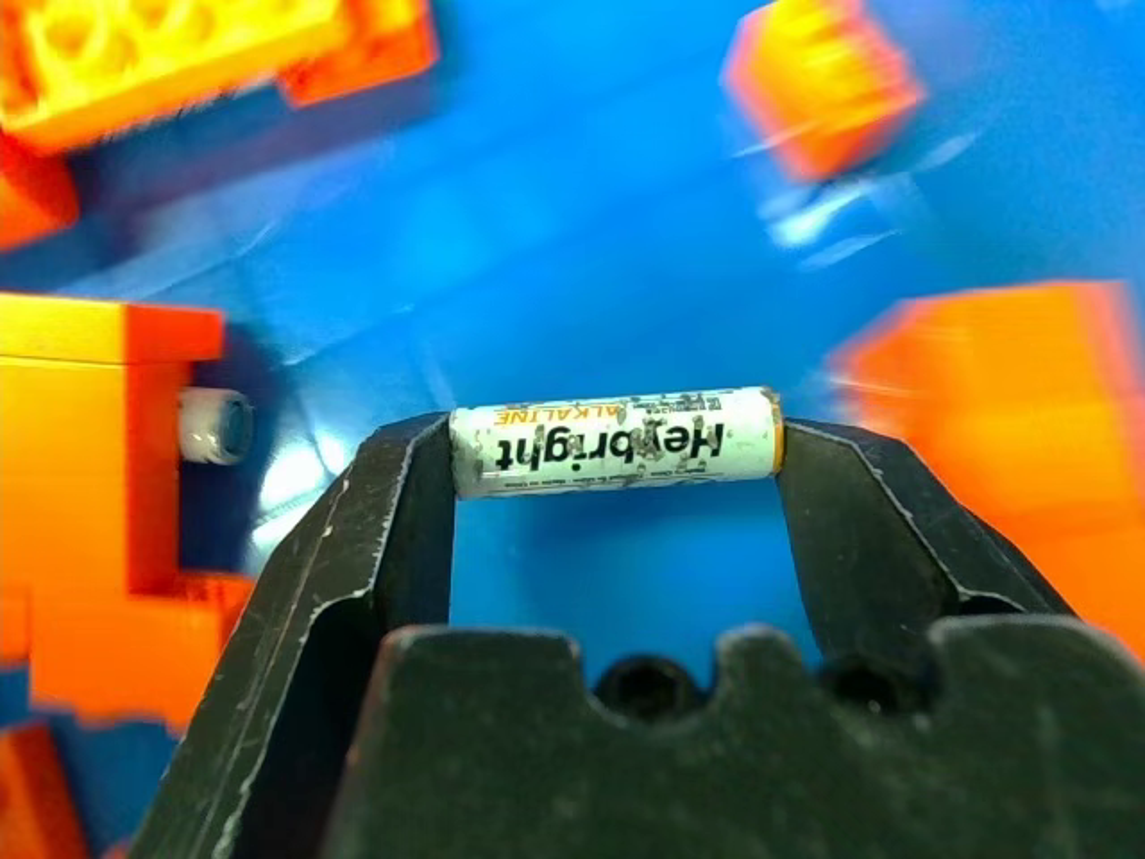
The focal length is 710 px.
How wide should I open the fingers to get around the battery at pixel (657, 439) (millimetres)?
Probably around 13 millimetres.
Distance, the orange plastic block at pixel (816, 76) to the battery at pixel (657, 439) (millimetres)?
Close to 79 millimetres.
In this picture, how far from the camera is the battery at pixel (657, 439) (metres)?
Estimated at 0.10 metres.
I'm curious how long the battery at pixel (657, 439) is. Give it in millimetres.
About 49 millimetres, I think.
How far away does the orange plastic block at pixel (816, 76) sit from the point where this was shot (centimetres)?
It's 13 centimetres away.
